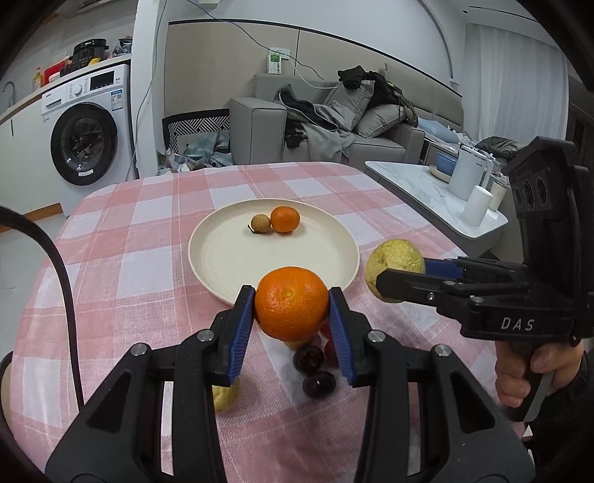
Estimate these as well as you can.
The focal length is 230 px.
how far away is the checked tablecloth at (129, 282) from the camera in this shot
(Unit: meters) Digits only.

0.212

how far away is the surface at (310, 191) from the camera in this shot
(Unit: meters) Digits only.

0.436

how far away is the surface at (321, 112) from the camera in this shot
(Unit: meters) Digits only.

1.266

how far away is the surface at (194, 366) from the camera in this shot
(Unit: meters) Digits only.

0.061

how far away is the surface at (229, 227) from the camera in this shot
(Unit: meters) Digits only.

0.303

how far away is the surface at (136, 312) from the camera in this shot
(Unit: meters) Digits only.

0.184

